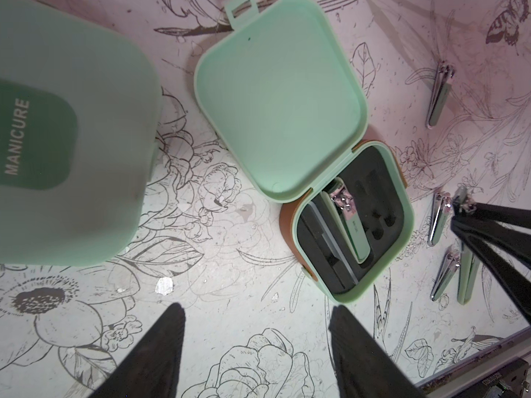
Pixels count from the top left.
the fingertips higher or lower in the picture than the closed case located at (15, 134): lower
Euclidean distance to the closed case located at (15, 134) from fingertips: 12.4 centimetres
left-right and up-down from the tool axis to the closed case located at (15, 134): left by 10.3 centimetres and up by 5.7 centimetres
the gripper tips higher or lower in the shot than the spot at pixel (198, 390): higher
